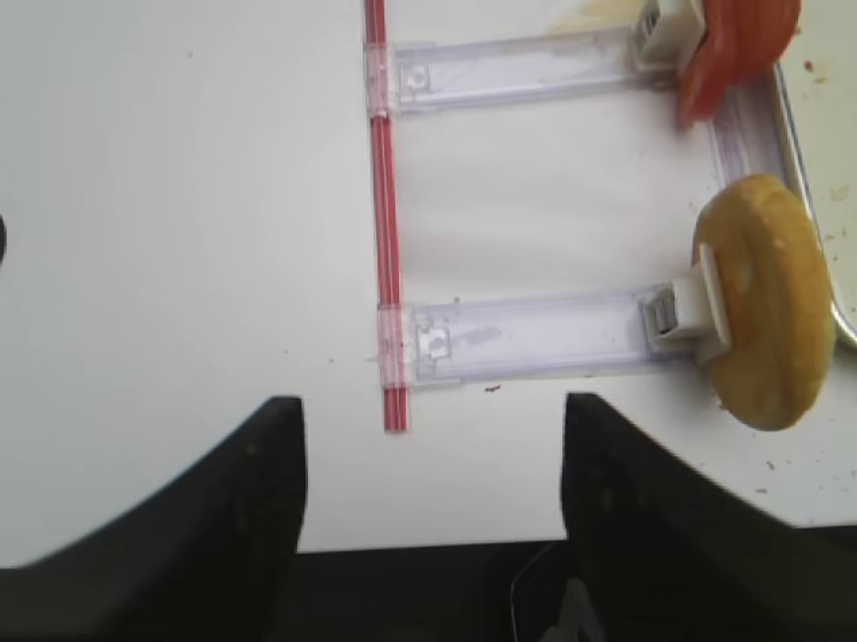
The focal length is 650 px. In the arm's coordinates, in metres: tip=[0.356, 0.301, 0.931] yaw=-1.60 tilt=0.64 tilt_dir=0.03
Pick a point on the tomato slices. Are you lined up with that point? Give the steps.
Tomato slices: at (738, 39)
Going straight down, the gripper lands at: (448, 454)
Offset right in the picture ~ 0.125 m
Offset up in the picture ~ 0.168 m
Picture right, in the arm's axes = (cos(yaw), sin(yaw)) = (cos(-1.60), sin(-1.60)) = (-0.029, -1.000)
Picture up, in the arm's axes = (-sin(yaw), cos(yaw)) = (1.000, -0.029)
Move = offset right * picture right + offset up * picture up = 0.125 * (-0.029, -1.000) + 0.168 * (1.000, -0.029) = (0.164, -0.130) m
Target = tip + move = (0.356, 0.301) + (0.164, -0.130) = (0.520, 0.171) m
Length of the move = sqrt(0.164**2 + (-0.130)**2) = 0.209 m
Lined up (within 0.02 m)? 0.209 >= 0.02, so no
